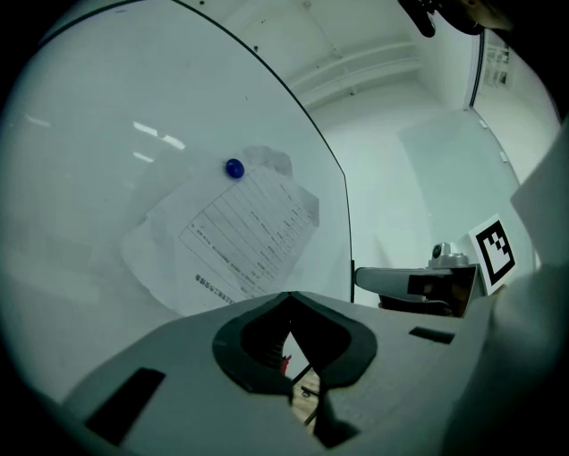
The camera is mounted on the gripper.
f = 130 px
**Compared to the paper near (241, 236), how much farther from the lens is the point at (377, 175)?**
approx. 35.3 inches

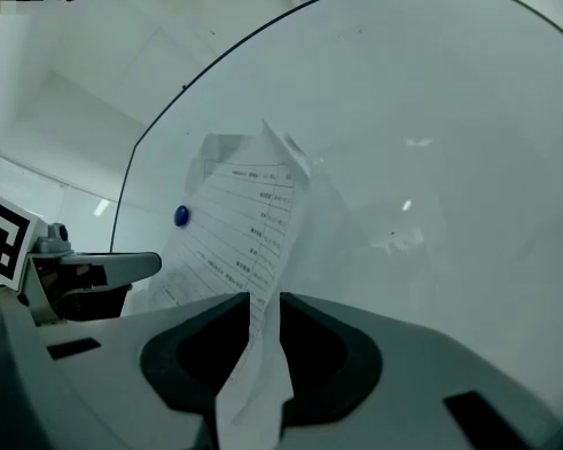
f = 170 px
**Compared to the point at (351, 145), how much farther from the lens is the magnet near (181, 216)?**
approx. 3.0 inches

